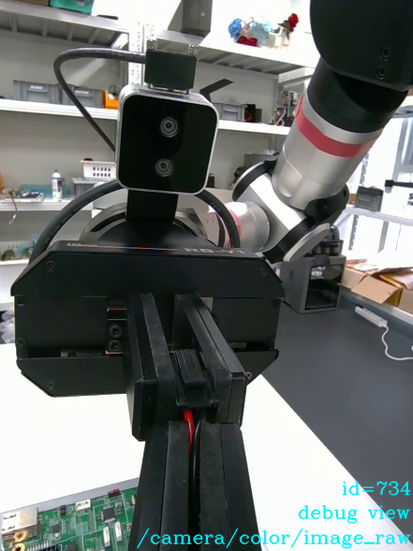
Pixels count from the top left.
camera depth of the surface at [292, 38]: 273 cm
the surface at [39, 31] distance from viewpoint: 218 cm
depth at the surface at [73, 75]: 234 cm
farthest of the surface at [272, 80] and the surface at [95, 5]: the surface at [272, 80]
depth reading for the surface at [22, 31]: 220 cm
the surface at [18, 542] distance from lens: 29 cm
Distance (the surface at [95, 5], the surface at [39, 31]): 39 cm
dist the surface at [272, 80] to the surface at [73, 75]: 159 cm
